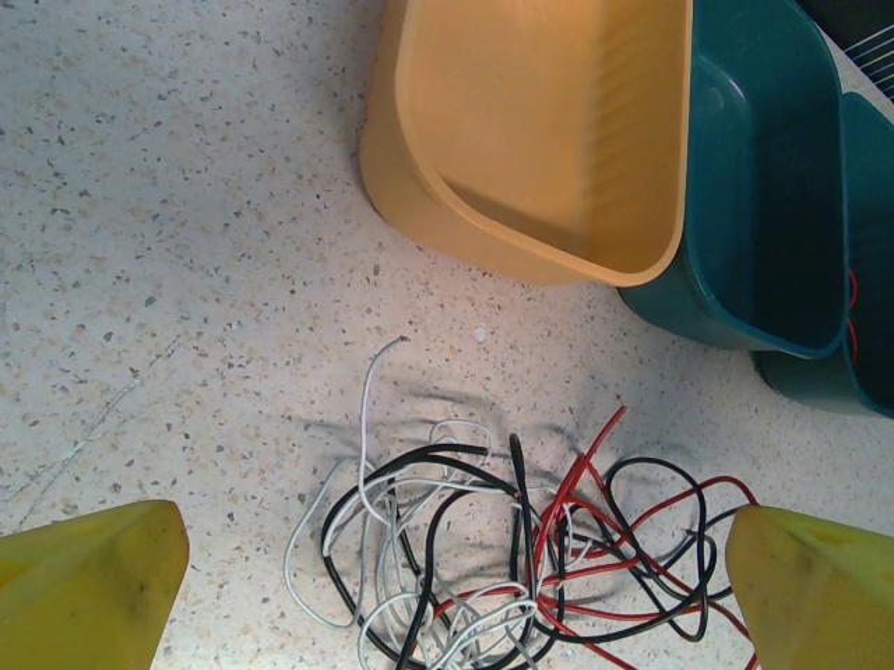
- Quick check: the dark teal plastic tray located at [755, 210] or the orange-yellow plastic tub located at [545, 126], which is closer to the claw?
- the orange-yellow plastic tub
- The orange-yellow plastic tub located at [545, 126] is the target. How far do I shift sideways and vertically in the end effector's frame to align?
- right by 5.1 cm, up by 3.7 cm
